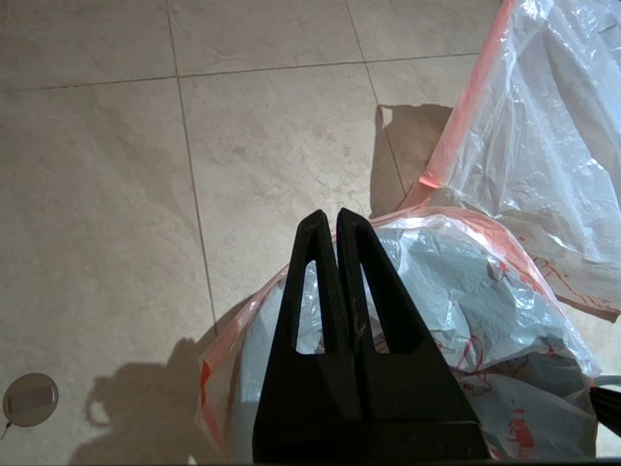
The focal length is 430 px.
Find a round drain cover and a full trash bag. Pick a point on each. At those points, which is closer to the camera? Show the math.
Round drain cover: pixel (30, 399), depth: about 50.5 cm
Full trash bag: pixel (563, 152), depth: about 44.4 cm
Compare the depths: 44.4 < 50.5
Closer: full trash bag
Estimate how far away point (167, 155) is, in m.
0.64
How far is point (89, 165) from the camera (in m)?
0.61
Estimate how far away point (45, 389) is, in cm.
51.0
